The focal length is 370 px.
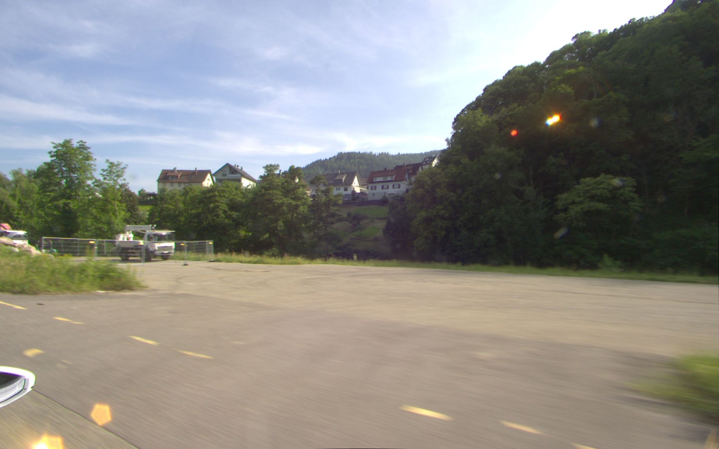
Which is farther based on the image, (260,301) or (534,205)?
(534,205)

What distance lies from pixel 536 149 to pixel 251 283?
224ft

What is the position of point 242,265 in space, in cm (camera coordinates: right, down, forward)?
(-1002, 282, 3126)

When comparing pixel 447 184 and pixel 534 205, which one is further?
pixel 447 184

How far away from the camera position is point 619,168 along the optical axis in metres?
59.9

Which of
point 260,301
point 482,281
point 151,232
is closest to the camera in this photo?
point 260,301

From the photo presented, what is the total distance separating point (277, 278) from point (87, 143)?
48248 millimetres

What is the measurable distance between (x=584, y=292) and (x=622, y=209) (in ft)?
160

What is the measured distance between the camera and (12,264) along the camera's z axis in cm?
1107

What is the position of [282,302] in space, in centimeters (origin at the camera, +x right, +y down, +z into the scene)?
(-217, 193, 1035)

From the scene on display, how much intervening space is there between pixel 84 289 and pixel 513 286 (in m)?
17.4

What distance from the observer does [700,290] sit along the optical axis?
16.2 metres

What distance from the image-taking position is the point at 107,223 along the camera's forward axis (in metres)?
47.0

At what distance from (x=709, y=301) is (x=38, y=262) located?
2338 centimetres

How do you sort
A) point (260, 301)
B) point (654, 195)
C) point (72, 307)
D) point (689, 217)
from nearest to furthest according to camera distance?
point (72, 307) < point (260, 301) < point (689, 217) < point (654, 195)

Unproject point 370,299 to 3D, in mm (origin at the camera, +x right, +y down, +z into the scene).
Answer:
(318, 2092, 11648)

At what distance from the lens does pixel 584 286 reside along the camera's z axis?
1747 cm

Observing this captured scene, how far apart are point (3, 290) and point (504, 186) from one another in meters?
63.2

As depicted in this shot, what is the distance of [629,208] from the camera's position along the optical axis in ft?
209

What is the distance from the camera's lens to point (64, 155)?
1877 inches

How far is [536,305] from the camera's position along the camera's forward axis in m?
11.5

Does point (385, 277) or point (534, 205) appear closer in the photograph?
point (385, 277)

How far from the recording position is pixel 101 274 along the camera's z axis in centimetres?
1231
